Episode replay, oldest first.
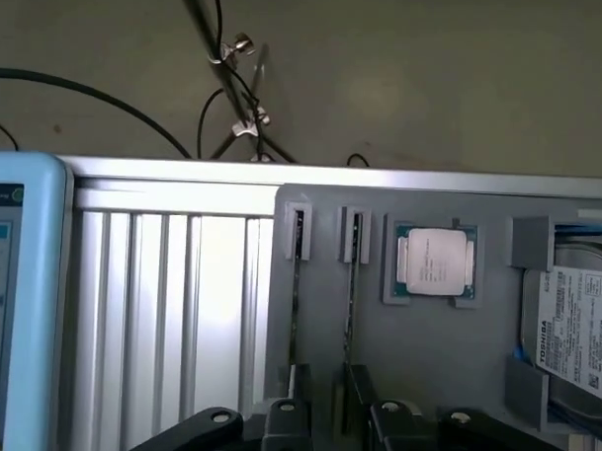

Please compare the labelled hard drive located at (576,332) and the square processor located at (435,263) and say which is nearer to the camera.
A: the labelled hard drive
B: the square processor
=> A
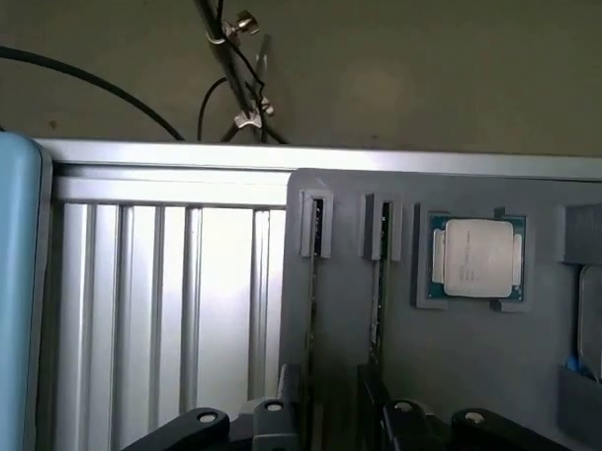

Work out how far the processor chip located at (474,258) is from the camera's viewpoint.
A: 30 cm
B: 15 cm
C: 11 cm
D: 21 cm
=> D
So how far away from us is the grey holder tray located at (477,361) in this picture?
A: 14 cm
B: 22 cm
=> B
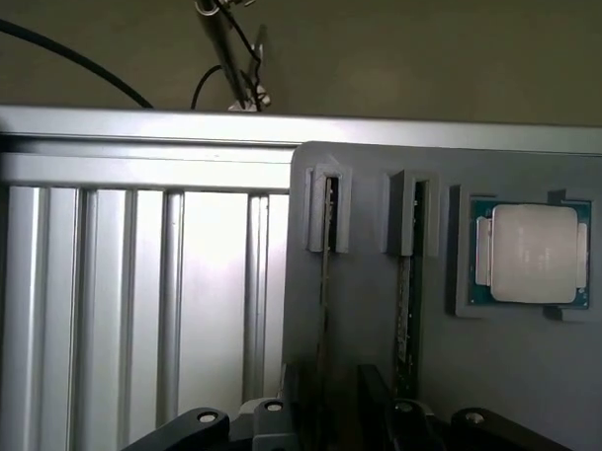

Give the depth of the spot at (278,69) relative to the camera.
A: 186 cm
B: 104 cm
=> B
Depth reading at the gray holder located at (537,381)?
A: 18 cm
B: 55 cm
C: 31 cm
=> A
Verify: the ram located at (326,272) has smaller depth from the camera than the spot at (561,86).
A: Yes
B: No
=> A
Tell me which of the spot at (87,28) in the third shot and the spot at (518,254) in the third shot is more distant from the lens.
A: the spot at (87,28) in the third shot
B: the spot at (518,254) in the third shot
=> A
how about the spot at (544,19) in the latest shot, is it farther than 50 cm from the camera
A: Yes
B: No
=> A
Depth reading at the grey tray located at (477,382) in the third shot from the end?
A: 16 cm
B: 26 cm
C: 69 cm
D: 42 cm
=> B
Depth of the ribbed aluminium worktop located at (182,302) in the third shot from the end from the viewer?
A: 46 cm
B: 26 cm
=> B
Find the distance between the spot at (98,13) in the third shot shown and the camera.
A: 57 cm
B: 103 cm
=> B
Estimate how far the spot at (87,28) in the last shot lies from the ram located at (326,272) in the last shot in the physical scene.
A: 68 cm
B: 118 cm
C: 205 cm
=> B
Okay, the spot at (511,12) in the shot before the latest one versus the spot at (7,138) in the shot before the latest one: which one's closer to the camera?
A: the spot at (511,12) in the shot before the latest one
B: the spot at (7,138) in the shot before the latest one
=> B
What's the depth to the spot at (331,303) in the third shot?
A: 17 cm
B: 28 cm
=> A
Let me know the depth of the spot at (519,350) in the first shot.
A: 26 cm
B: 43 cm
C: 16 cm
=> A
